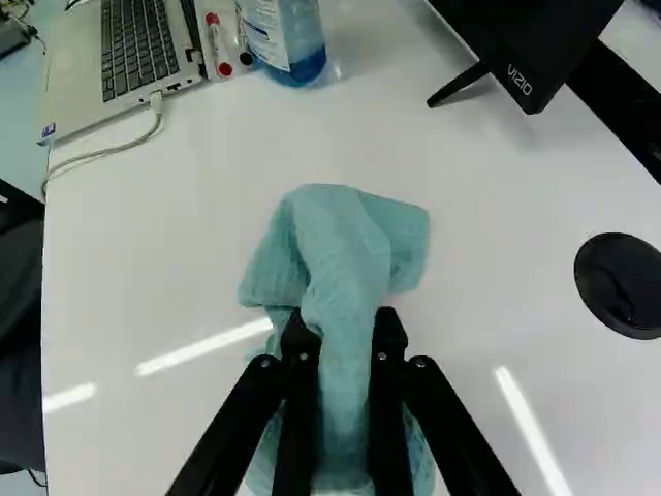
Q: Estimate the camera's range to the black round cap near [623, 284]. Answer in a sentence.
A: The photo places the black round cap near [623, 284] at a depth of 0.196 meters.
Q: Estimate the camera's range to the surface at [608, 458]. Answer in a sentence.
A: The photo places the surface at [608, 458] at a depth of 0.160 meters.
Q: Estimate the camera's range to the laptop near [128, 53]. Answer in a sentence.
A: The photo places the laptop near [128, 53] at a depth of 0.324 meters.
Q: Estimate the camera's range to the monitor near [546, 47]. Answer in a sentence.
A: The photo places the monitor near [546, 47] at a depth of 0.174 meters.
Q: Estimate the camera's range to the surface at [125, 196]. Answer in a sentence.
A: The photo places the surface at [125, 196] at a depth of 0.262 meters.
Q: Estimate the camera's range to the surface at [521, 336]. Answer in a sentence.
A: The photo places the surface at [521, 336] at a depth of 0.191 meters.
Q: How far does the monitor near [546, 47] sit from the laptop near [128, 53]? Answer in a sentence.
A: The 3D distance between the laptop near [128, 53] and the monitor near [546, 47] comes to 0.483 meters.
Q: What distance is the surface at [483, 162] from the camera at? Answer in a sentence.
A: The surface at [483, 162] lies at roughly 0.244 meters from the camera.
